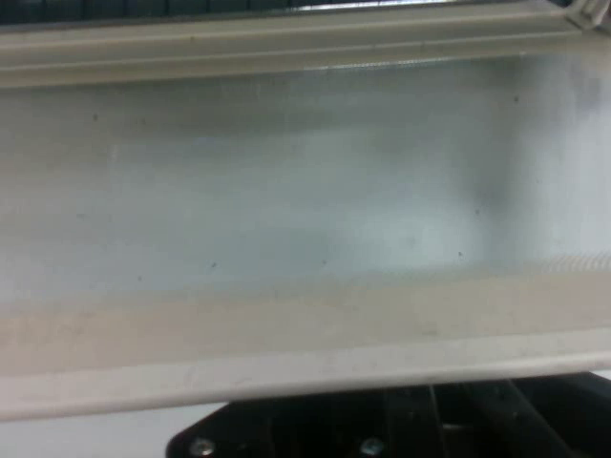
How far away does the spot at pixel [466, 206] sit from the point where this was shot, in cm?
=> 32.8 cm
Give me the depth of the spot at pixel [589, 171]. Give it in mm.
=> 337 mm
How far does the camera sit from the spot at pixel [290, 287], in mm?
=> 310 mm
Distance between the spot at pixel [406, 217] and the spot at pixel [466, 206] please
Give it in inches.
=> 1.4 in
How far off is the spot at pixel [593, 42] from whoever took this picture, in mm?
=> 348 mm
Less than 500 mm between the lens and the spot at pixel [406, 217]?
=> yes
